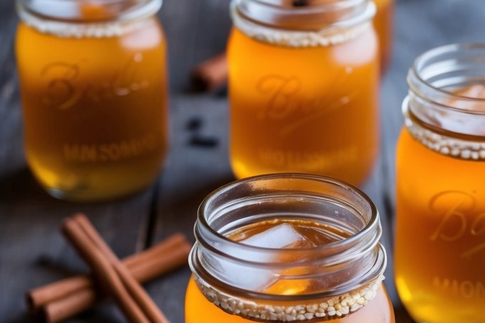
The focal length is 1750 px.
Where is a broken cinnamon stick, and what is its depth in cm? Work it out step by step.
Position in the image: (85, 287)
Edge pixels: (29, 310), (190, 246)
Apparent size = √((190 - 29)² + (310 - 246)²) = 173 px
True size ≈ 8.0 cm
Depth = focal length × true size / apparent size = 1750 × 8.0 / 173 = 80.9 cm
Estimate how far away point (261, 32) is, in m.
0.863
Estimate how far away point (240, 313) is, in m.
0.637
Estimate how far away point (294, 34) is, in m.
0.857
